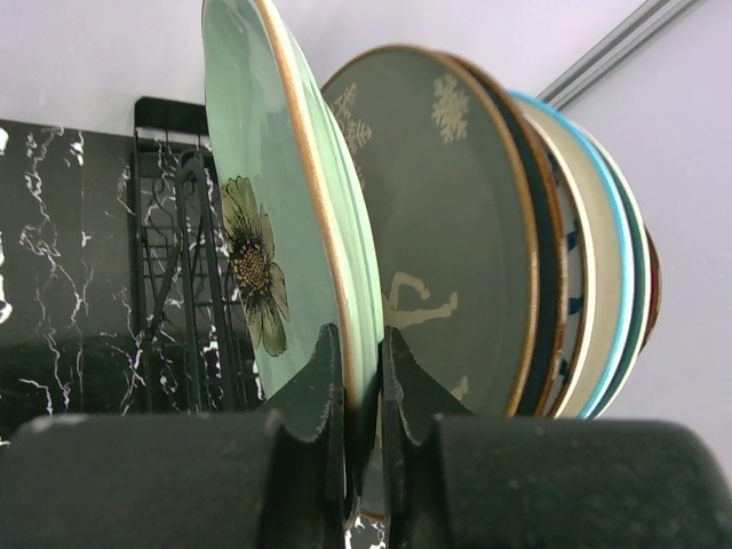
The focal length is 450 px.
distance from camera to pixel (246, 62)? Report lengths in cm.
Somewhere near 17.0 cm.
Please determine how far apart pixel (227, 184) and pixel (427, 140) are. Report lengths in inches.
They're about 4.2 in apart.
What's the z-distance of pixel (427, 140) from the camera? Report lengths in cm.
17.9 cm from the camera.
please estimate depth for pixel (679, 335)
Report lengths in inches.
Around 18.9 in.
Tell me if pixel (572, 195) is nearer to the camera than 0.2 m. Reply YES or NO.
YES.
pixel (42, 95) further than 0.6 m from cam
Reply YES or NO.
NO.
